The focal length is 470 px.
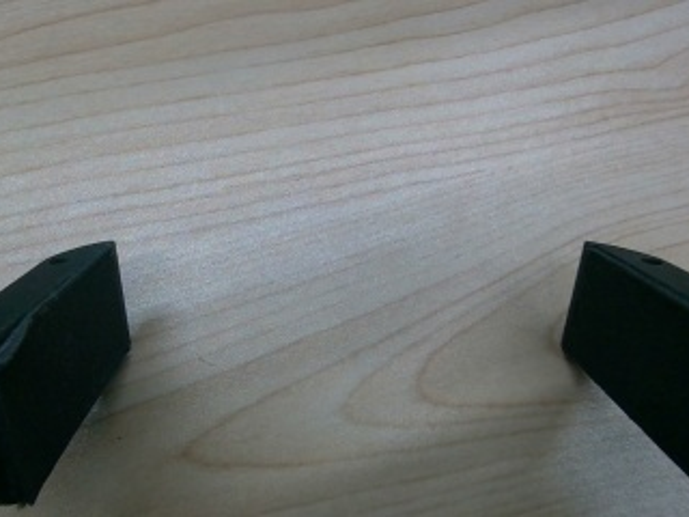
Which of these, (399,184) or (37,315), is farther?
(399,184)

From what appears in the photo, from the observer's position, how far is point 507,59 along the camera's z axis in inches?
6.31

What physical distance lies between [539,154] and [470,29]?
5.5cm

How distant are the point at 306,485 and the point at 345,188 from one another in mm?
77

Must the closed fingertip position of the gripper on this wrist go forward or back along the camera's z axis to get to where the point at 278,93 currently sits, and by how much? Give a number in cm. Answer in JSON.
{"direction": "forward", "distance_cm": 3.4}

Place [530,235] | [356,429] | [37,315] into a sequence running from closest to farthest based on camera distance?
[37,315] < [356,429] < [530,235]

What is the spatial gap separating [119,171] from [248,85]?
49 mm

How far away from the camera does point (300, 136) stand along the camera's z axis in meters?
0.139

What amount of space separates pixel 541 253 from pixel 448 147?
40 millimetres

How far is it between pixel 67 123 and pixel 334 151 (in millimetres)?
81

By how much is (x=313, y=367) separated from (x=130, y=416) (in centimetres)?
4.3

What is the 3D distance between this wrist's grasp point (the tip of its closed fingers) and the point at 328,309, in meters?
0.013

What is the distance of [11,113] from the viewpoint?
134 millimetres

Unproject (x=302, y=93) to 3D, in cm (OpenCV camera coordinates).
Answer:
(-1.3, -5.2, 14.7)

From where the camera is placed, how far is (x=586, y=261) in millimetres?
92

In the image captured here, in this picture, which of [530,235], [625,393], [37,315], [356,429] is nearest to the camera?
[37,315]

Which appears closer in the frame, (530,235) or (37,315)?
(37,315)

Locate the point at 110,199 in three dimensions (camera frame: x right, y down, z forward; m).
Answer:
(-0.065, -0.016, 0.125)

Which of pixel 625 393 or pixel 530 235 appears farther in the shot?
pixel 530 235

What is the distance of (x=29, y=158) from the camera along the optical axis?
0.128 metres

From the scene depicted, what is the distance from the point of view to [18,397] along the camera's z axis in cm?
5.8

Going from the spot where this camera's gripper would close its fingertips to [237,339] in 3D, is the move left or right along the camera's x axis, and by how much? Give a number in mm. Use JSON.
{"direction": "left", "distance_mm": 27}

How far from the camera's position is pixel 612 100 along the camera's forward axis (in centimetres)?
15.6

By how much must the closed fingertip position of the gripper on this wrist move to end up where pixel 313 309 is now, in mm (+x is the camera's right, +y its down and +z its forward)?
(-9, 11, 5)

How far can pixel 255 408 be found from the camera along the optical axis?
0.346 feet

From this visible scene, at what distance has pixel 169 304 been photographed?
0.373 feet

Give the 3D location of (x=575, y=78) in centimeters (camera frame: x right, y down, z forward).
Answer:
(7.6, -5.9, 15.9)
